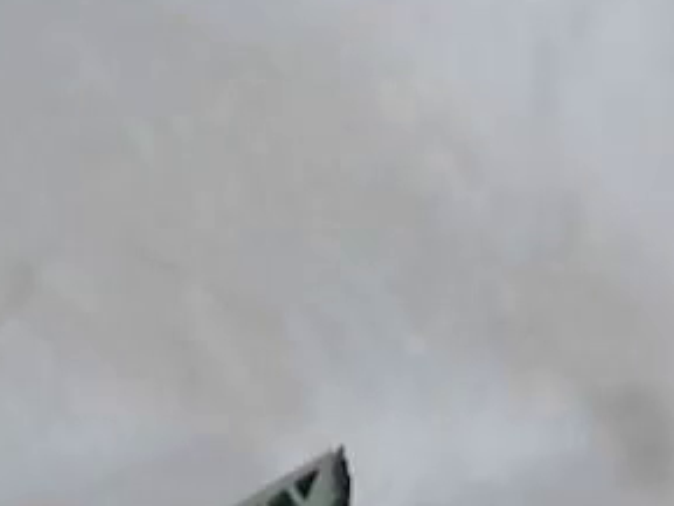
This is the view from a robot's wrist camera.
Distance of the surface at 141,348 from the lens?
5.1 in
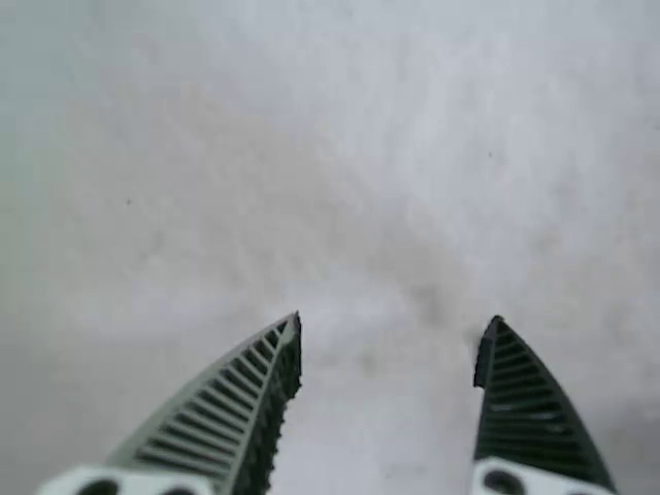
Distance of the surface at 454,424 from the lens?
5.4 in
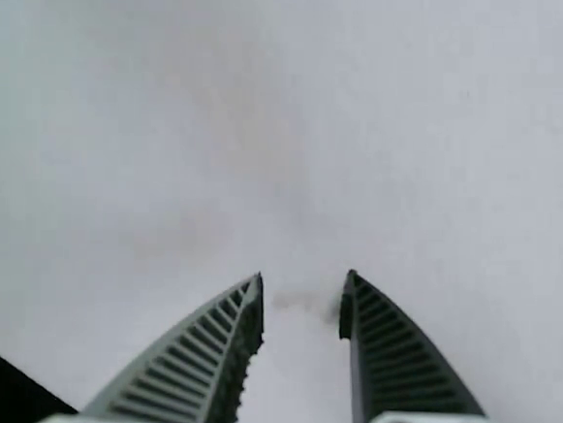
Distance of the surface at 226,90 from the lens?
6.6 in
